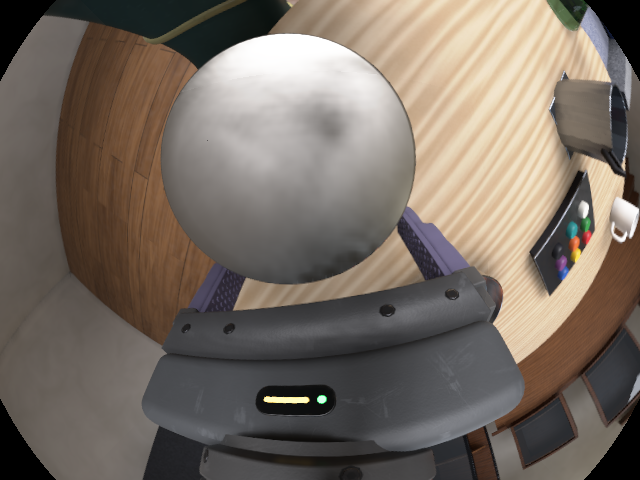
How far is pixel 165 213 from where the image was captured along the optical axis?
1.008 m

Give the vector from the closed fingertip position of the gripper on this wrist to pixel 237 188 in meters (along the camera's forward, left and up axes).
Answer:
(-0.100, 0.022, 0.010)

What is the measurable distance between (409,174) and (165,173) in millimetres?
68

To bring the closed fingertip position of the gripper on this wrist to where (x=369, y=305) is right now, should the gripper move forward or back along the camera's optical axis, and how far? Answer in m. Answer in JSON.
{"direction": "back", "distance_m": 0.092}

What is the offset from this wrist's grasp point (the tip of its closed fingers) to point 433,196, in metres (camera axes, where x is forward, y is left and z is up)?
(0.040, -0.114, 0.040)

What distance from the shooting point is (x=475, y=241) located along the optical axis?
21.6 cm

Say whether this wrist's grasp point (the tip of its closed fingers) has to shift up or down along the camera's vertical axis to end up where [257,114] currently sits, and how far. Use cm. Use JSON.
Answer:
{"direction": "up", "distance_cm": 2.6}

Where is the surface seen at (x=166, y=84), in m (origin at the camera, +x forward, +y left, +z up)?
(0.671, 0.760, 0.770)

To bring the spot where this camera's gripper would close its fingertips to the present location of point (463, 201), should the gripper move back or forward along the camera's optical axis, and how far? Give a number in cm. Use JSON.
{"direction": "forward", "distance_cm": 4.0}

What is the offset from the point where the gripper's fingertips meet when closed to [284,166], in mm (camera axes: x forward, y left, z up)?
(-103, 9, 14)

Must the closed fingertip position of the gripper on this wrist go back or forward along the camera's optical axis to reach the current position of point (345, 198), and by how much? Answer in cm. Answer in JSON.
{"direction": "back", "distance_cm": 9.9}

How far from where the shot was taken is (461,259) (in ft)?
0.269

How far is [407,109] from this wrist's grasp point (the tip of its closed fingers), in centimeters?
13.5

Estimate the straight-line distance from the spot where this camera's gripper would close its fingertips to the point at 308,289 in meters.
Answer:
0.117

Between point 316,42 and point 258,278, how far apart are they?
69 mm

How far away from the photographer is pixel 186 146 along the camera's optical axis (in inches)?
1.83

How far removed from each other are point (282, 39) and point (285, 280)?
0.223 feet

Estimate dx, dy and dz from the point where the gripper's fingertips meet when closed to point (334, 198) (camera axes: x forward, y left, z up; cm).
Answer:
(-9.9, -0.3, 0.7)

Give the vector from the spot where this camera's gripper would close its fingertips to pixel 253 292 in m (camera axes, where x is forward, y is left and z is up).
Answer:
(0.103, 0.084, -0.070)

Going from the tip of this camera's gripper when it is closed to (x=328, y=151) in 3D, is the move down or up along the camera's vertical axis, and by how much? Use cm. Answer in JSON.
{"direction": "up", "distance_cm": 1.7}
